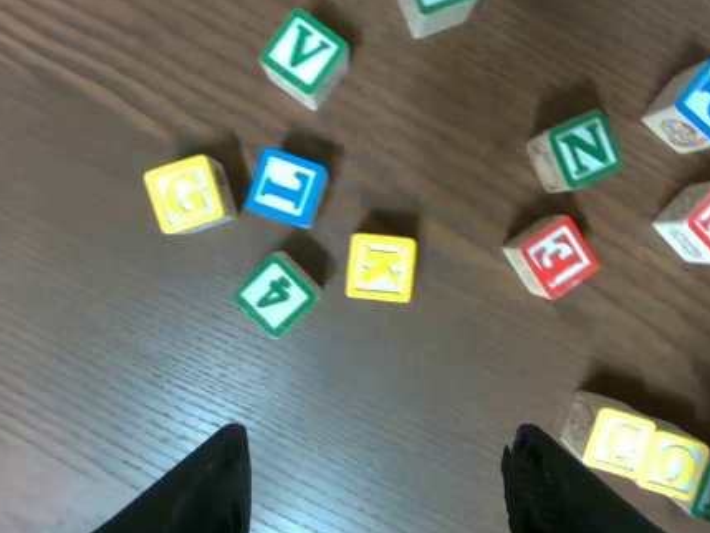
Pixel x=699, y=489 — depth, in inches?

10 inches

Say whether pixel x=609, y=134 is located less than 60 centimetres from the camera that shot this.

yes

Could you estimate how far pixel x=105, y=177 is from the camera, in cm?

28 centimetres

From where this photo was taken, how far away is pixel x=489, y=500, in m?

0.29 metres

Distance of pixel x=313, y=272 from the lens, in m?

0.28 metres

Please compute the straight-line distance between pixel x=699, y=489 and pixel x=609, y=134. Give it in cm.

18 centimetres

